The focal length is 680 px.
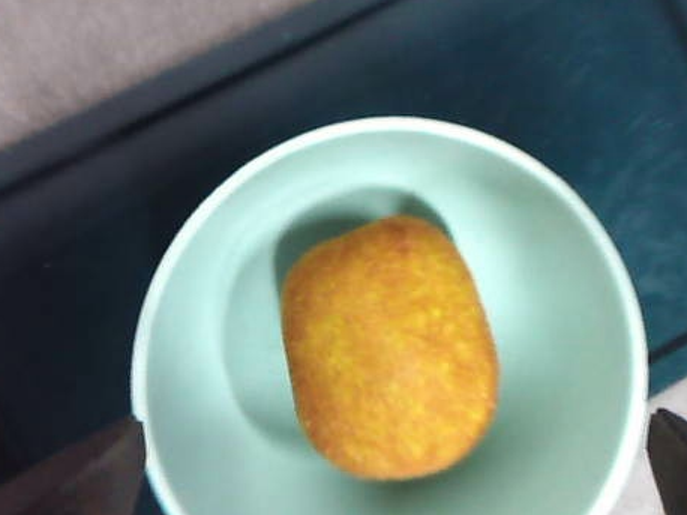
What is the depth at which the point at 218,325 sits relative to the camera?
206mm

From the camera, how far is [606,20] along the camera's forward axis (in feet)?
0.740

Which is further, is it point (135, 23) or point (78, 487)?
point (135, 23)

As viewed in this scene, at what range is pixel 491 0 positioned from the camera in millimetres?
225

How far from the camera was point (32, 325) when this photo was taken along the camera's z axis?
0.701 ft

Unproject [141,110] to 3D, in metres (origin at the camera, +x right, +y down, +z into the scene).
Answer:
(-0.062, -0.046, 0.219)

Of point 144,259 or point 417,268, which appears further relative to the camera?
point 144,259

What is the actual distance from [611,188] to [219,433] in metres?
0.147

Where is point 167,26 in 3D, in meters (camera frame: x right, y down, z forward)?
(-0.056, -0.074, 0.225)

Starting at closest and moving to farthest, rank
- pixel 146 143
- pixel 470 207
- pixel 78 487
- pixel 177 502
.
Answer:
pixel 78 487
pixel 177 502
pixel 470 207
pixel 146 143

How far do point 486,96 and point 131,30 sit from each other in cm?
11.6

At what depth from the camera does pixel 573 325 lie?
182mm

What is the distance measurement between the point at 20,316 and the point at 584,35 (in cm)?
20.0

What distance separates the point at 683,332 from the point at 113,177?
193 millimetres

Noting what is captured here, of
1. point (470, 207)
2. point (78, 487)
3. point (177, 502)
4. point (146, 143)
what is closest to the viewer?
point (78, 487)

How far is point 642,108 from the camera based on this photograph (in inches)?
8.86

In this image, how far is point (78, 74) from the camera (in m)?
0.224

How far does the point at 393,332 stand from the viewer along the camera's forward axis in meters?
0.178

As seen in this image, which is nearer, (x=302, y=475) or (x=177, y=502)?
(x=177, y=502)

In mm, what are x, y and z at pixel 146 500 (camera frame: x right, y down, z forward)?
(-60, 74, 213)

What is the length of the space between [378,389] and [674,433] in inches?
3.31

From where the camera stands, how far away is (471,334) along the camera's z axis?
18.4 centimetres

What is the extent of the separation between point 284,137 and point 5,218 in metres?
0.087
